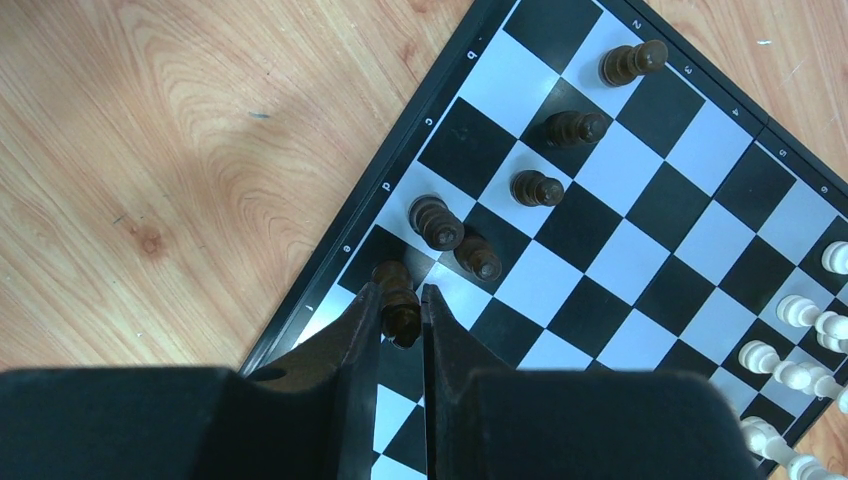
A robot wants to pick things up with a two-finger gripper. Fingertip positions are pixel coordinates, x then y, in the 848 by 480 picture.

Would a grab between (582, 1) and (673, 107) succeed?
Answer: Yes

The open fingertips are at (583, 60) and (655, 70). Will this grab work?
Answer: Yes

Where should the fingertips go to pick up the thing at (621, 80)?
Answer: [[577, 95], [667, 36]]

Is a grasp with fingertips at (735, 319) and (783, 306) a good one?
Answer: No

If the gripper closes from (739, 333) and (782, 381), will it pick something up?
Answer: Yes

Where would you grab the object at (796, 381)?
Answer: [[737, 383], [779, 330]]

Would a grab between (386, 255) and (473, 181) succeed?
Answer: Yes

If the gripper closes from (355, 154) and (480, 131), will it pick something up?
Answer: No

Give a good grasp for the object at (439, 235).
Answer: [[395, 248], [461, 185]]

